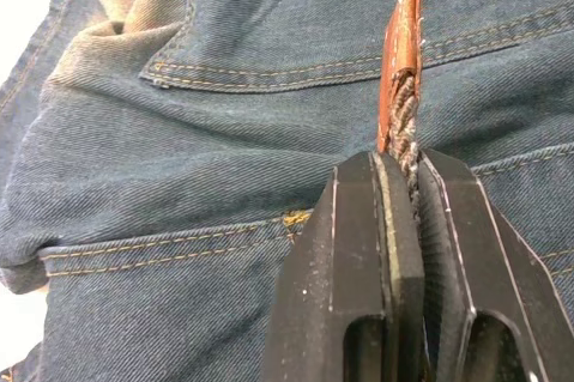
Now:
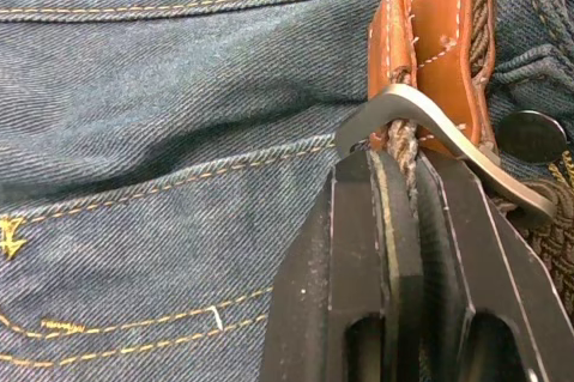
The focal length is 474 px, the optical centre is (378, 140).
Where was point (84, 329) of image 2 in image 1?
hidden
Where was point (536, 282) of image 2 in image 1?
on the gripper
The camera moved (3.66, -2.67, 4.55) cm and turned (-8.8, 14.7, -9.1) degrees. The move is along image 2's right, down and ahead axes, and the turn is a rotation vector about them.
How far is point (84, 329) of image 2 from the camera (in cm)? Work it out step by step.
Same point in image 1: hidden, so can't triangulate
Depth ~ 10.5 cm
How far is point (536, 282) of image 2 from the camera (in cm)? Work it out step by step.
Same point in image 1: it moves with the camera, so can't triangulate
Depth ~ 6.2 cm
